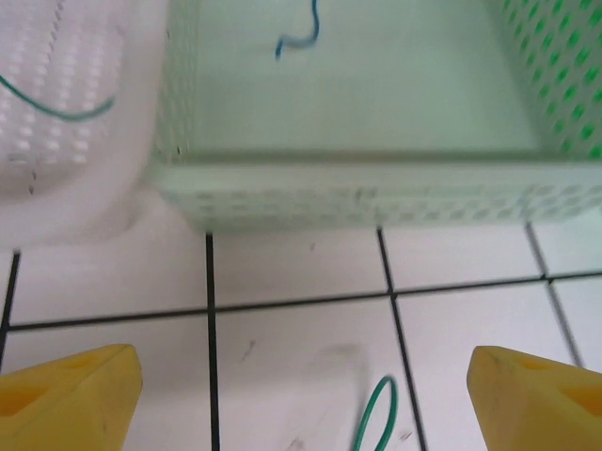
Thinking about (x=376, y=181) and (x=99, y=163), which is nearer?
(x=99, y=163)

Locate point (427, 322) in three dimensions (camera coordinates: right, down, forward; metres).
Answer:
(0.071, 0.053, 0.206)

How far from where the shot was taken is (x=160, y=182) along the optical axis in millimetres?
129

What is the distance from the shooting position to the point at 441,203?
0.183 m

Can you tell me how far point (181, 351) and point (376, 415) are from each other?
10.3cm

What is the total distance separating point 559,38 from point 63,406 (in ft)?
1.029

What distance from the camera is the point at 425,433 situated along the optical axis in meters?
0.184

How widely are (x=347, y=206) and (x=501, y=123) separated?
16.1 centimetres

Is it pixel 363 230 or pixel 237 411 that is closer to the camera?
pixel 237 411

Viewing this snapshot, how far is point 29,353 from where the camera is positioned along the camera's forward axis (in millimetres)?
177

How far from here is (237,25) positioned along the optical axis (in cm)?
27.0

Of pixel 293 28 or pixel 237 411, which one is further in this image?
pixel 293 28

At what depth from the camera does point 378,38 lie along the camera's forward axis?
0.927 ft

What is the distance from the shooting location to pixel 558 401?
0.064m

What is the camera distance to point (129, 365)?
8.9 centimetres

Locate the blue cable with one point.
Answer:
(314, 35)

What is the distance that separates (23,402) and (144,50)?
108 millimetres

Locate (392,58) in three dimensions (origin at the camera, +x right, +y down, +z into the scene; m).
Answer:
(0.070, -0.126, 0.276)
